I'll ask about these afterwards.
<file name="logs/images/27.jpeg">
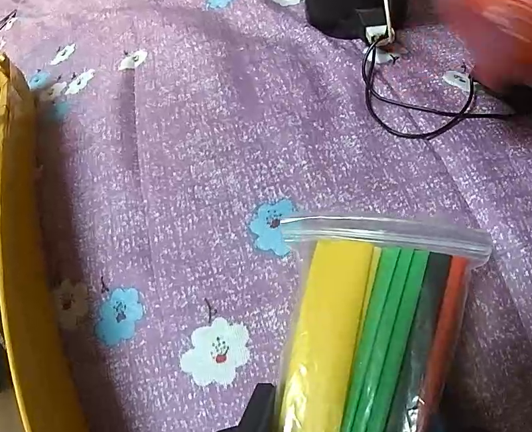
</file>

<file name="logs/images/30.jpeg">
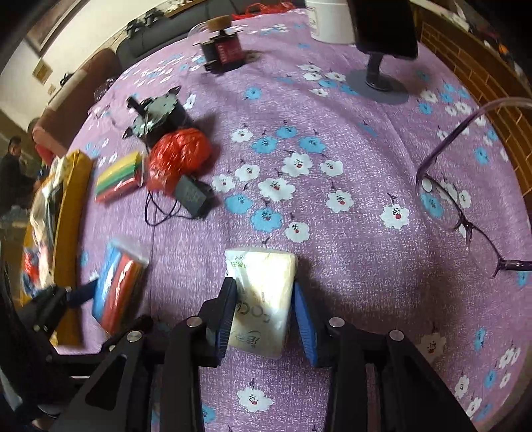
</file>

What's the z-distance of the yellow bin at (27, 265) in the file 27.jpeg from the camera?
Approximately 5.6 inches
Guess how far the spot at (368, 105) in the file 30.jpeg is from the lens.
Approximately 6.6 inches
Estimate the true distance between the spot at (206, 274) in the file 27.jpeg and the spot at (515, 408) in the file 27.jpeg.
Approximately 4.7 inches
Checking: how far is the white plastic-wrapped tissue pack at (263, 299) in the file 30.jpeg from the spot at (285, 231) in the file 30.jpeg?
Approximately 2.2 inches
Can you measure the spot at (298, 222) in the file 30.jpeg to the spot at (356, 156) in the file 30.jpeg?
Approximately 3.0 inches
